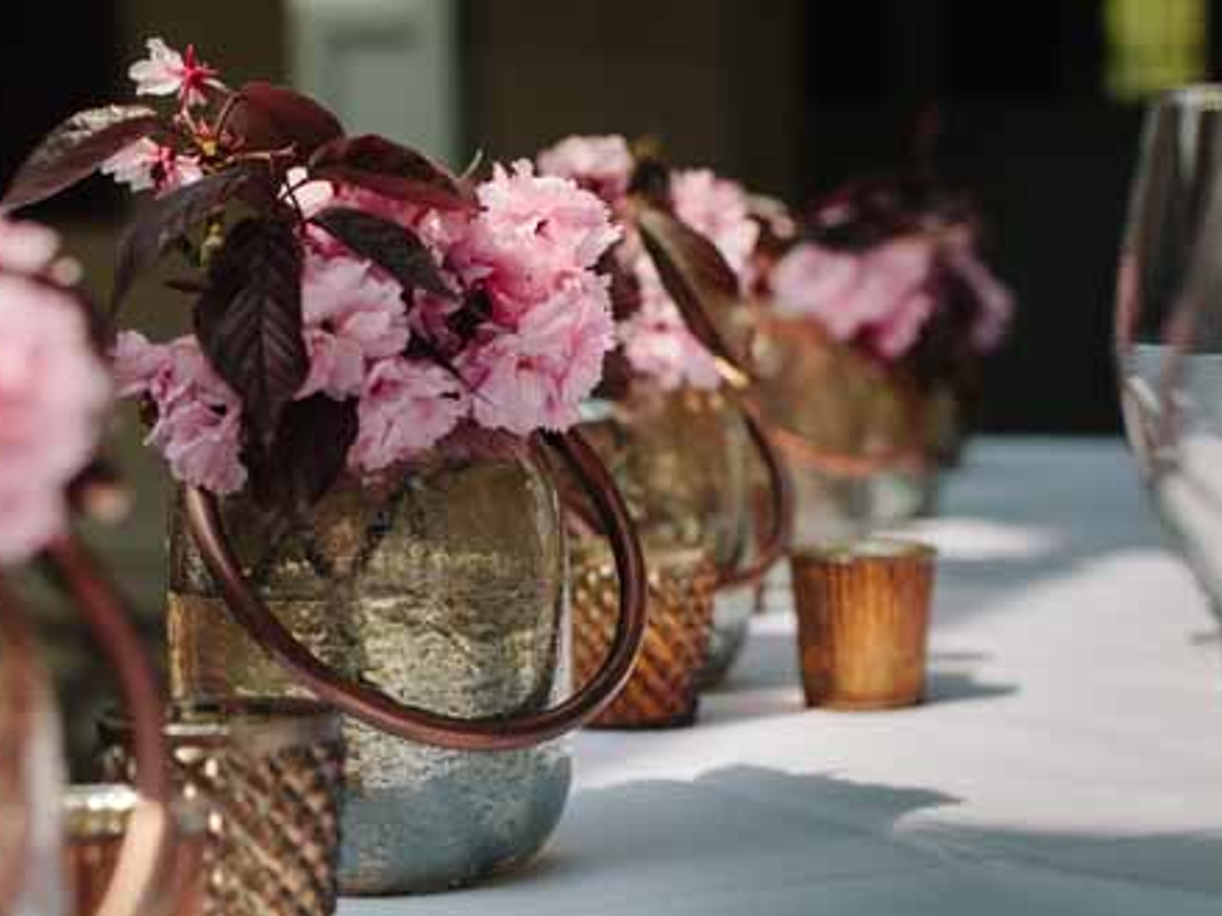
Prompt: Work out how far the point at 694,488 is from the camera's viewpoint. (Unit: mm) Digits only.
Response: 1580

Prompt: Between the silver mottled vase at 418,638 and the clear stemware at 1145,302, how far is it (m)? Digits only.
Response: 0.307

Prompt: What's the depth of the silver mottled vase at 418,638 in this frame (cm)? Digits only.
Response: 117.9

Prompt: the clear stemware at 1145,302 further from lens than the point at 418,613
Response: no

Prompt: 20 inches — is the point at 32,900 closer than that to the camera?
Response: no

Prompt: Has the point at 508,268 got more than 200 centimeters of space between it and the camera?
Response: no

